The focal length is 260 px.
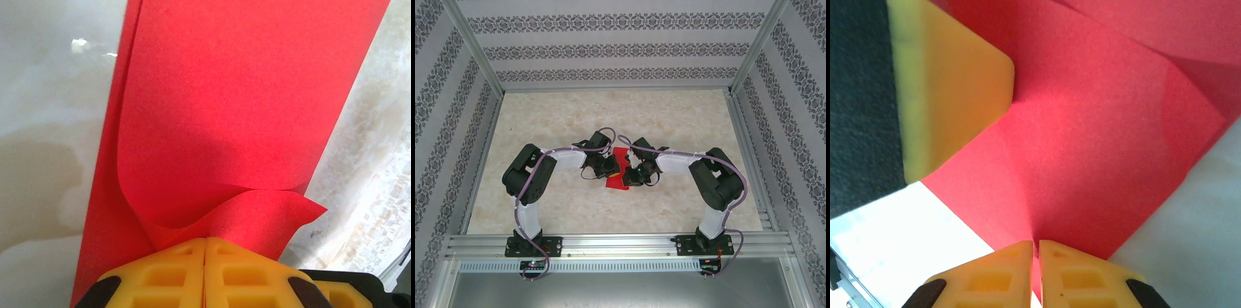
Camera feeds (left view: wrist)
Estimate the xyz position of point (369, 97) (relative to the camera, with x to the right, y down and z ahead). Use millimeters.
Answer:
(80, -28, 126)

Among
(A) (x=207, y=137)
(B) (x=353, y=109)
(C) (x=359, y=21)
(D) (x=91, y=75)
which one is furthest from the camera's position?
(B) (x=353, y=109)

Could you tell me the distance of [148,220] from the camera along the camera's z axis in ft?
0.235

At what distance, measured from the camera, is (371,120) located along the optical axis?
0.140 m

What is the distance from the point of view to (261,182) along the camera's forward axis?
0.096 metres

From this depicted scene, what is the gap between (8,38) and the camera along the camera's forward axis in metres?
0.040

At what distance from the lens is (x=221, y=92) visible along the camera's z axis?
0.069 m

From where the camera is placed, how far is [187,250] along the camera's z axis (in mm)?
80

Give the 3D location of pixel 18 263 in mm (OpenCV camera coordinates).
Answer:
(-41, 24, 55)

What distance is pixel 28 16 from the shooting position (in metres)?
0.040

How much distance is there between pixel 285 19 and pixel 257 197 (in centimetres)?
6.0

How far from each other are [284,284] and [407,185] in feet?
0.918

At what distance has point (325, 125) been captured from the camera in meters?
0.110

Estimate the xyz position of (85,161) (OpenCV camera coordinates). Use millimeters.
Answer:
(-26, 2, 55)

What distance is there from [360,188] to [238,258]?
142mm

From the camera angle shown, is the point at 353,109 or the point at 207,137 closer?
the point at 207,137

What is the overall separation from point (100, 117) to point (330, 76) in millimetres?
84

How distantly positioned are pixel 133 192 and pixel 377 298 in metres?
0.098

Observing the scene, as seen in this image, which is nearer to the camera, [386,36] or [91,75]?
[91,75]

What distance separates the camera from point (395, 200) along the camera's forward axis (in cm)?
26.2

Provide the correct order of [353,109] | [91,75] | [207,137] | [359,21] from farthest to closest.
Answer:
[353,109] > [359,21] > [207,137] > [91,75]
